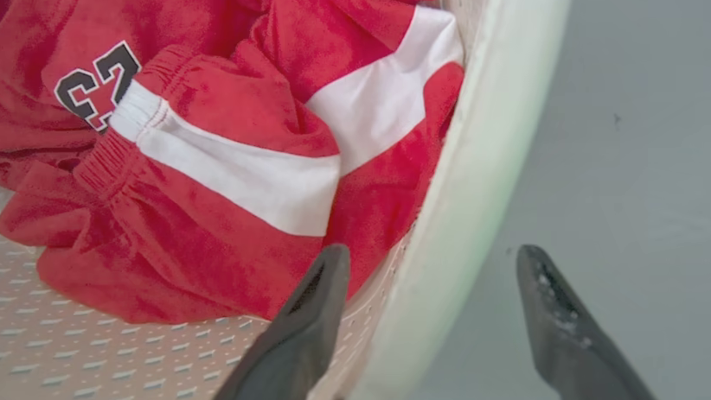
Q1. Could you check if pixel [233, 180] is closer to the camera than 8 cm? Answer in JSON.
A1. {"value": false}

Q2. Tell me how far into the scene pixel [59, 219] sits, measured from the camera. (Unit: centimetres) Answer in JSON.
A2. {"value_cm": 21.7}

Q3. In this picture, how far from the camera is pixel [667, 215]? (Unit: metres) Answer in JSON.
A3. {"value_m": 0.203}

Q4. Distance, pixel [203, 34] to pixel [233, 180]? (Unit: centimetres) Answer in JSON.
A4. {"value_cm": 7.1}

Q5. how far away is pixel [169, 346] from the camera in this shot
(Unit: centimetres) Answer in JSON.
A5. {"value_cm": 19.5}

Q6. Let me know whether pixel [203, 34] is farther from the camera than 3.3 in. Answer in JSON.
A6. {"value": true}

